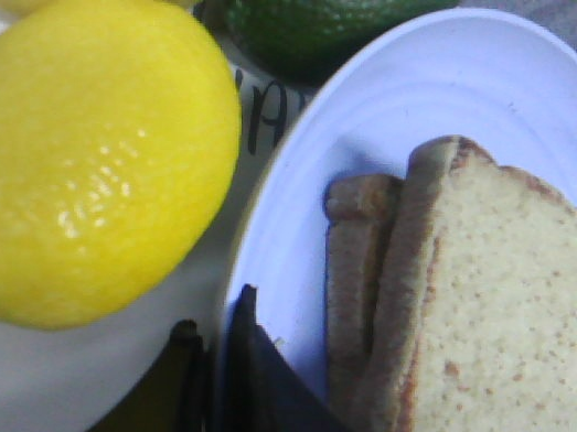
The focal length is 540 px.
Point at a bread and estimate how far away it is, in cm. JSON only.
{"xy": [360, 203], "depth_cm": 17.2}
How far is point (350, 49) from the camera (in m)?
0.169
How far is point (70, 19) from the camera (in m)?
0.103
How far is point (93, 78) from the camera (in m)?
0.099
